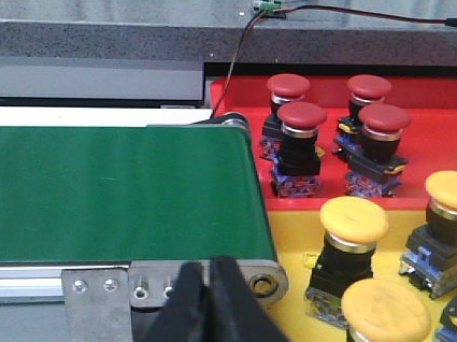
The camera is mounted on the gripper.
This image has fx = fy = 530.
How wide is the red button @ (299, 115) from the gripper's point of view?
3.7 centimeters
